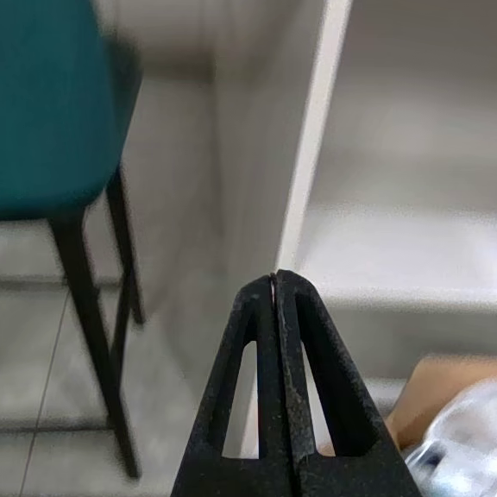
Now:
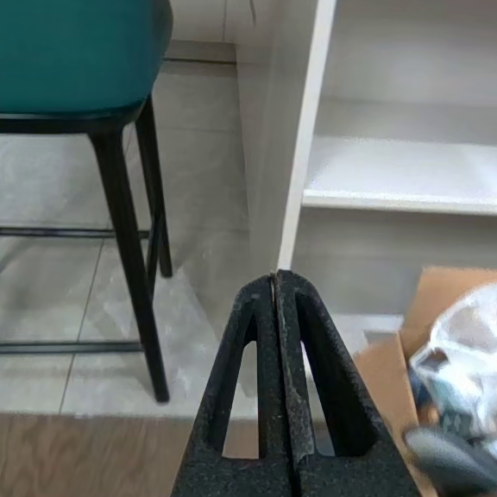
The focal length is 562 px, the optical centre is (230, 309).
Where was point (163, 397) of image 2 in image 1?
[135, 473]
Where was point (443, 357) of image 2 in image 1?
[439, 458]
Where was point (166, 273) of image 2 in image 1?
[139, 321]
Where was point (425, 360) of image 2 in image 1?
[421, 463]
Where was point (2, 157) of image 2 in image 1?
out of view
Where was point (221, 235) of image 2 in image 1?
[197, 275]
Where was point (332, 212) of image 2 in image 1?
hidden
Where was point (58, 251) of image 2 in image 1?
[21, 296]
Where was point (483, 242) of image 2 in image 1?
hidden
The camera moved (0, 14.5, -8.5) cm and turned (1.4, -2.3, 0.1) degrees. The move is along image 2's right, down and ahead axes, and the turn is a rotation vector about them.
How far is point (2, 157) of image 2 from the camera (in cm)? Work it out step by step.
In image 1: out of view, so can't triangulate
Depth ≈ 169.7 cm
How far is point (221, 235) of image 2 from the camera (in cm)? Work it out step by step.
In image 1: (197, 275)
Lens distortion: small
Corrected for the turn = (197, 275) rotated by (-1.4, 2.3, -0.1) degrees = (220, 289)
Parallax in y = 289 − 235 = 54 px
Pixels from centre = 289 − 309 = -20 px
Depth = (focal length × move down − pixels from centre × move ahead) ÷ parallax = (562 × 14.5 − (-20) × (-8.5)) ÷ 54 = (8149 − 170) ÷ 54 = 7979 ÷ 54 = 147.8 cm
